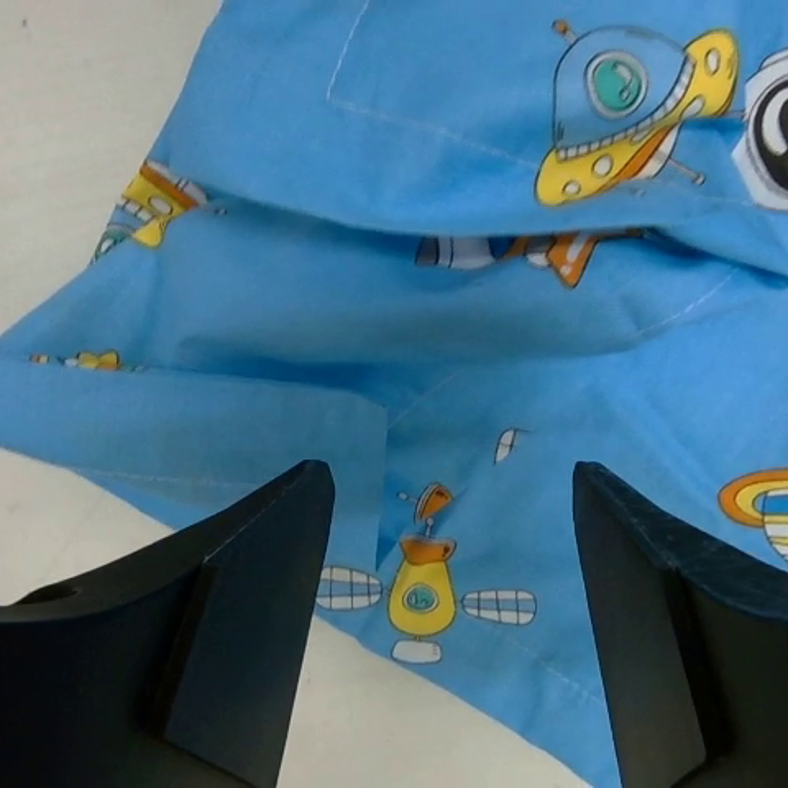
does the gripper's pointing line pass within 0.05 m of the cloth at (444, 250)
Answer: yes
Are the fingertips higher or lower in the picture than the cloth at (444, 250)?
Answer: The fingertips are lower in the picture.
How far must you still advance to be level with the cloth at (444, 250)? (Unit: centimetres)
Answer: Around 4.0 cm forward.
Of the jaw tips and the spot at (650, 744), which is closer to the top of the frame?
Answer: The jaw tips are closer to the top edge than the spot at (650, 744).
